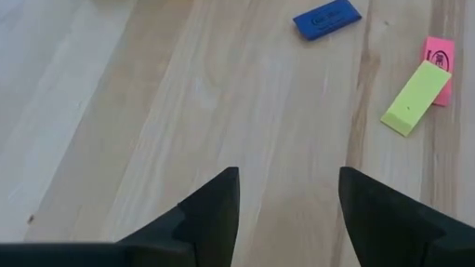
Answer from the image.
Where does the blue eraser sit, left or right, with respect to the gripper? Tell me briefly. From what I can see, right.
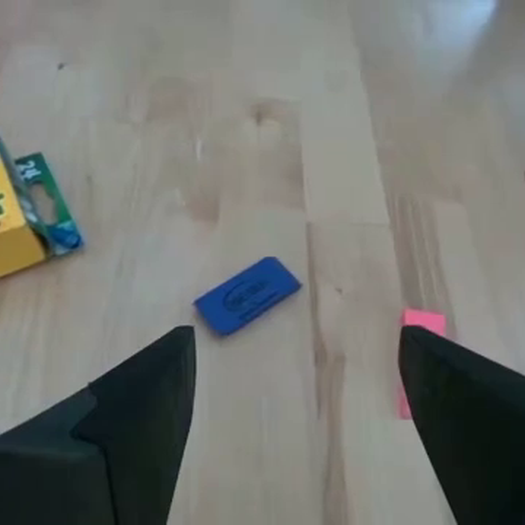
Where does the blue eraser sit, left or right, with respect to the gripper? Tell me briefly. From what I can see, left.
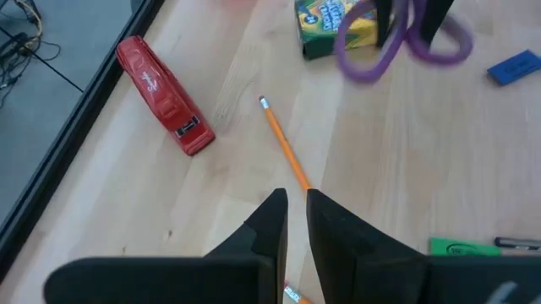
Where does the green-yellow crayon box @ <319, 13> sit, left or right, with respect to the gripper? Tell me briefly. From what I can see, right.
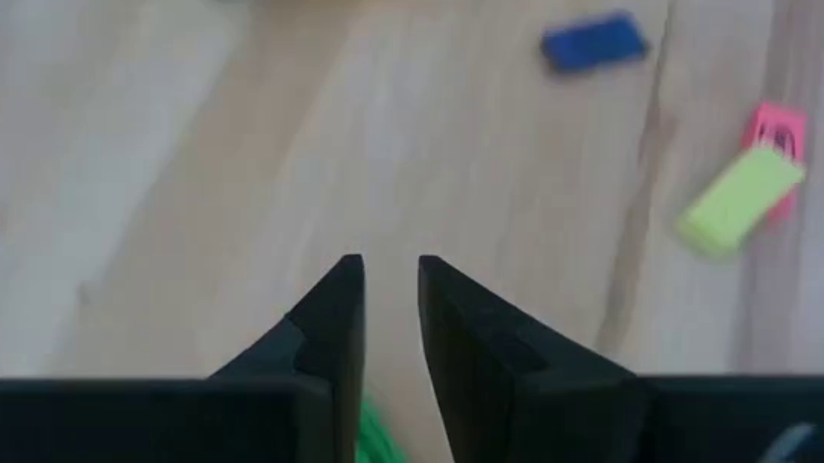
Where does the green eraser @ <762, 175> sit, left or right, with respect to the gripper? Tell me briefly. From what I can see, right.
